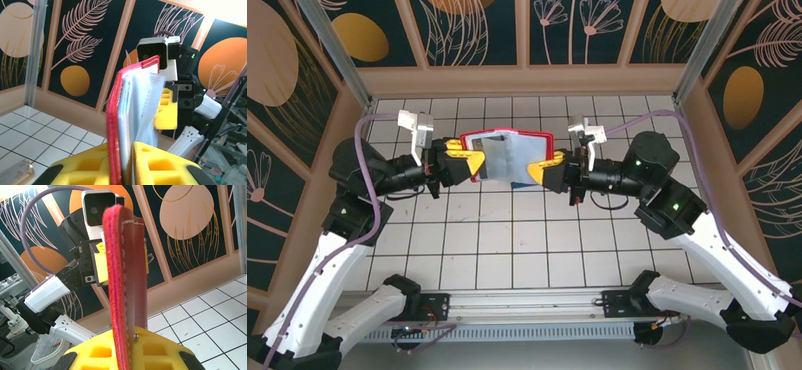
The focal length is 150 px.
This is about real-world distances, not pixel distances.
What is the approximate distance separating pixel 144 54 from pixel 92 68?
0.63 m

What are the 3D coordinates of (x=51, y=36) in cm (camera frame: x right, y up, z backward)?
(-37.7, 30.4, -80.2)

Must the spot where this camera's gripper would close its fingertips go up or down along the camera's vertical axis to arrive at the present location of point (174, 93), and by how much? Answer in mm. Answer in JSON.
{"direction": "up", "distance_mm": 34}

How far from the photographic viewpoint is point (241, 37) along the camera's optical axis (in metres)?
0.65

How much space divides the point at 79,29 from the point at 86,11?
0.09 meters

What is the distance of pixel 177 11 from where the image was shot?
661 millimetres

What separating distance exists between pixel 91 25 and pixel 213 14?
55.1 centimetres

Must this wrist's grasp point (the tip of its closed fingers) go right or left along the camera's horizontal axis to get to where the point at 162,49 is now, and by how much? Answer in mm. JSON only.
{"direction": "right", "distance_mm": 53}

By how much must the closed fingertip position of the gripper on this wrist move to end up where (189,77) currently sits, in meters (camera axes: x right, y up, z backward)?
(0.132, 0.065, -0.208)

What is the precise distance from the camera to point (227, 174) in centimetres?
74.1

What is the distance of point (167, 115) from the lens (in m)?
0.18

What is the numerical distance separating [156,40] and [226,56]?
62.7 cm

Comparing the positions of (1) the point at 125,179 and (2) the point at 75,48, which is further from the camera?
(2) the point at 75,48

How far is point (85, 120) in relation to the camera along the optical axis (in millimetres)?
907

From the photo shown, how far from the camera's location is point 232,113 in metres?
0.70

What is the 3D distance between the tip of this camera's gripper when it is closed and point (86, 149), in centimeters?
68.8

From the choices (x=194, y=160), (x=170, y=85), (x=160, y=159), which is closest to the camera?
(x=160, y=159)

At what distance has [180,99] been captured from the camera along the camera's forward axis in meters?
0.24

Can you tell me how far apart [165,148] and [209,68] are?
0.48 metres

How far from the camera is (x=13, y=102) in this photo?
83.7 cm

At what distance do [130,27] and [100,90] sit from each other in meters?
0.36

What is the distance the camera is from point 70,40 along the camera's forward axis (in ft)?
2.60

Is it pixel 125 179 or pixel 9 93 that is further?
pixel 9 93

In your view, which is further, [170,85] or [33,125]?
[33,125]

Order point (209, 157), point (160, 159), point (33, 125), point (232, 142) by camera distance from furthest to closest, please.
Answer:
point (232, 142), point (209, 157), point (33, 125), point (160, 159)

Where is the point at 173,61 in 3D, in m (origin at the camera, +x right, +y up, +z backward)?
(0.071, 0.046, -0.216)

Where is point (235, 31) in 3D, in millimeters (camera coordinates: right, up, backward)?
(479, 264, -644)
